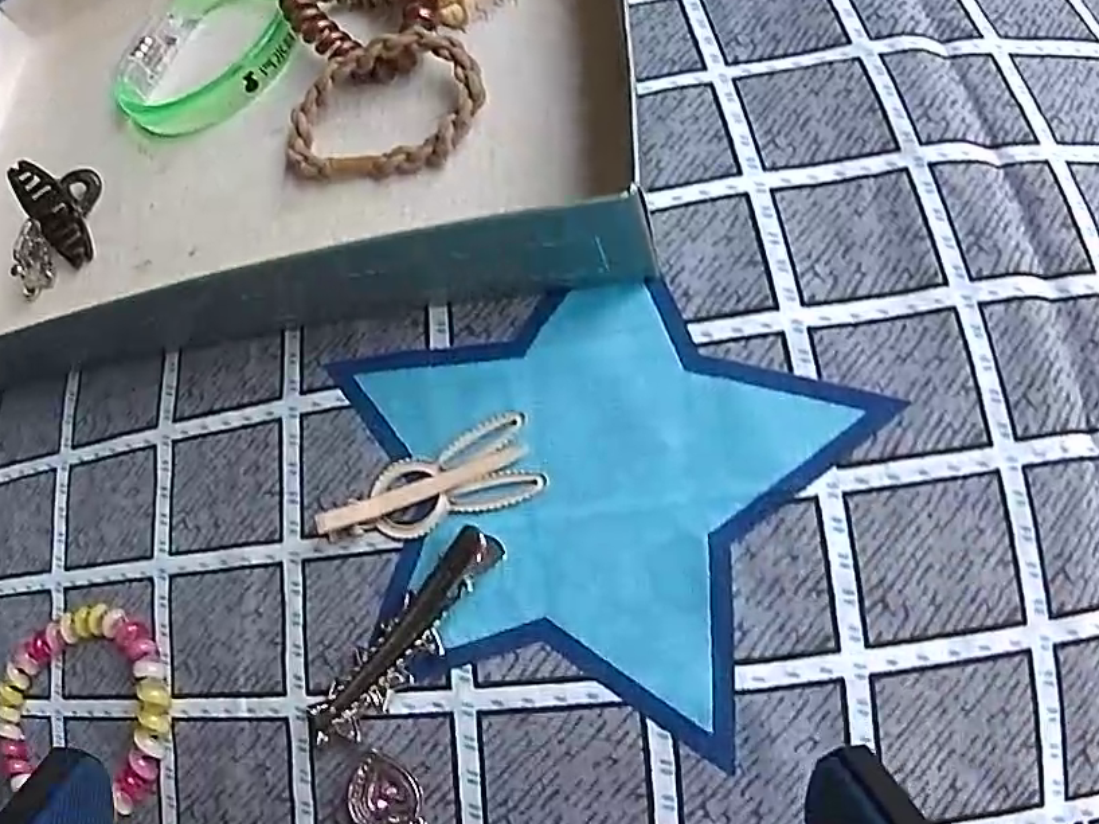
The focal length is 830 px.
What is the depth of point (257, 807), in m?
0.196
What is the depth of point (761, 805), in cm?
15.7
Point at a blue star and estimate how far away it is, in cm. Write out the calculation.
Position in the image: (661, 449)
Edges: (491, 653), (662, 288)
Apparent span = √((662 - 491)² + (653 - 288)²) = 403 px
Real span ≈ 9.5 cm
Distance = focal length × real span / apparent span = 830 × 9.5 / 403 = 19.6 cm
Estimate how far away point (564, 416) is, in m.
0.191
